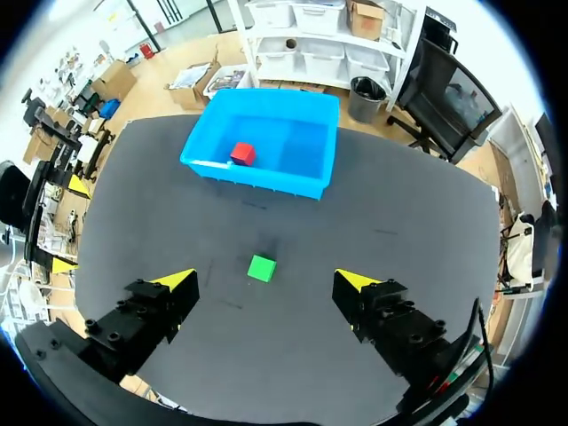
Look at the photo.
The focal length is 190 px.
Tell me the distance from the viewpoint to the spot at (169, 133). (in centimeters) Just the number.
37.6

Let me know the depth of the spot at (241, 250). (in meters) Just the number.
0.277

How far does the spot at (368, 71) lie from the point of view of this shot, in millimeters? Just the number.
904

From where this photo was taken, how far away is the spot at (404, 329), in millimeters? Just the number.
46

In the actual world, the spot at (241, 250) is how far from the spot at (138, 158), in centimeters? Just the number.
35.7

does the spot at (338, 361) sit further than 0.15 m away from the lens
yes

